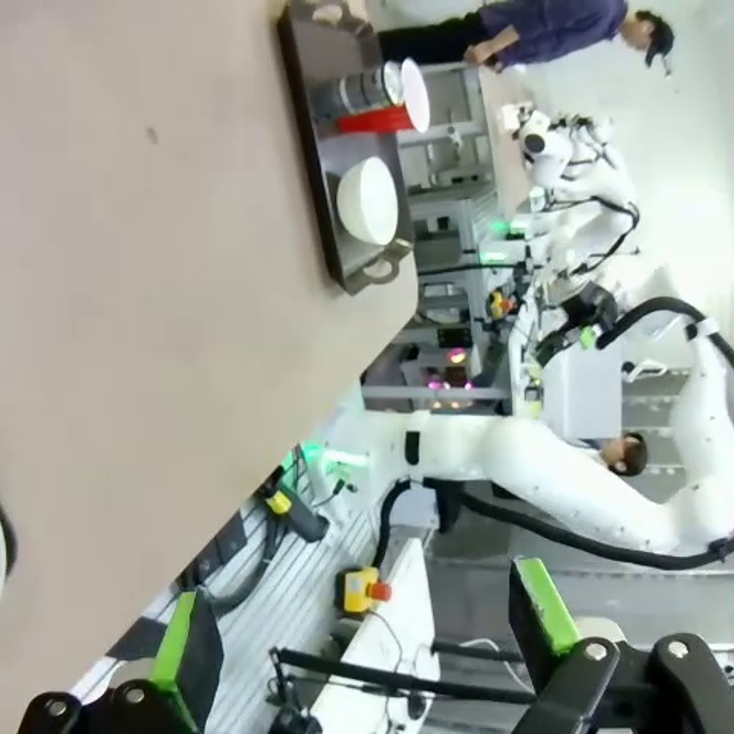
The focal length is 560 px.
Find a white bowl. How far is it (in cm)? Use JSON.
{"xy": [364, 194], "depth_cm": 65.8}
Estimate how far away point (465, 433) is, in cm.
88.2
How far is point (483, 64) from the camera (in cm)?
207.1
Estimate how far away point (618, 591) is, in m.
3.26
